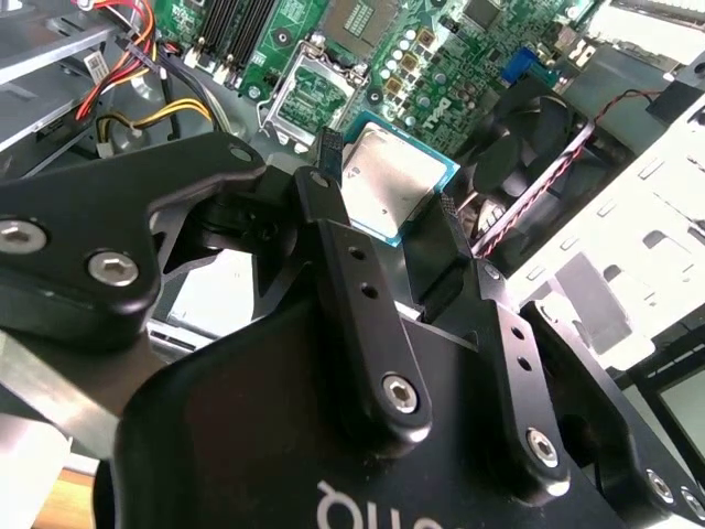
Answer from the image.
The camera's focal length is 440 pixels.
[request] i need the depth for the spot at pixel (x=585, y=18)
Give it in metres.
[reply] Approximately 0.287 metres.
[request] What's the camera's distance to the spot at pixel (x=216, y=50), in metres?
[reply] I'd estimate 0.294 metres.
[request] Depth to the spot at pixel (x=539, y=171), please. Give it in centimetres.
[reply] Roughly 21.8 centimetres from the viewpoint.
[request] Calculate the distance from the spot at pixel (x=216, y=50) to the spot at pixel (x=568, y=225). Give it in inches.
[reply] Looks like 9.8 inches.
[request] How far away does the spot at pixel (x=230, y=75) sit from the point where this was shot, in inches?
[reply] I'd say 11.9 inches.
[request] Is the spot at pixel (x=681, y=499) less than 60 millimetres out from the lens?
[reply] no
